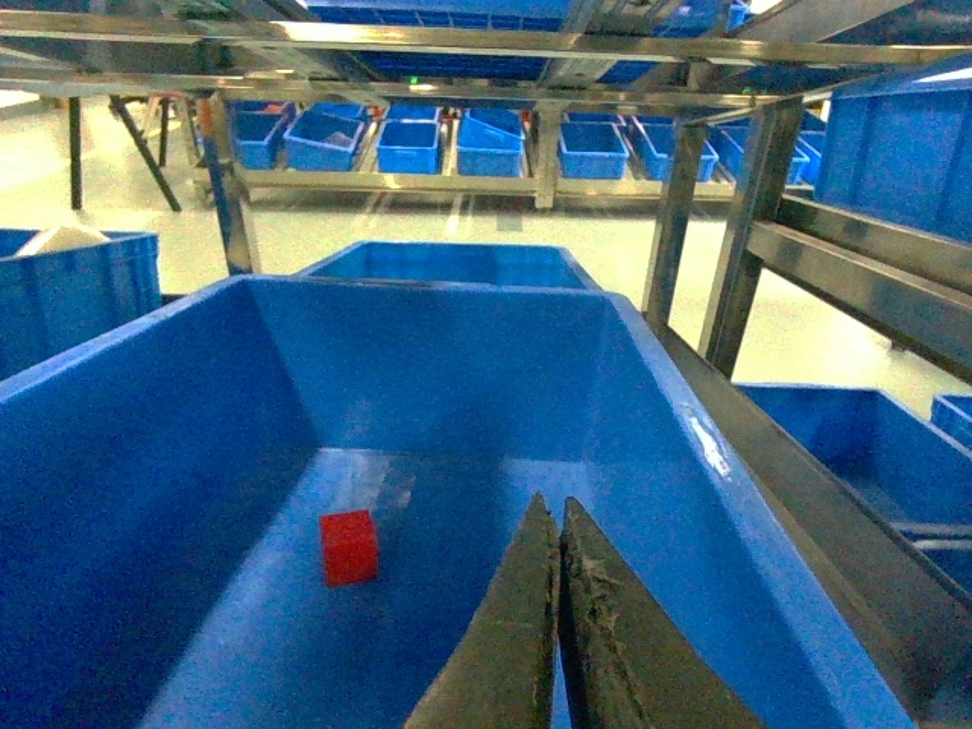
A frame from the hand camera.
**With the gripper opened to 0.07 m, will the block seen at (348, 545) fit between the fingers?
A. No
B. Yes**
B

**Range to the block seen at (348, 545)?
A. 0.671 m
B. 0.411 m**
B

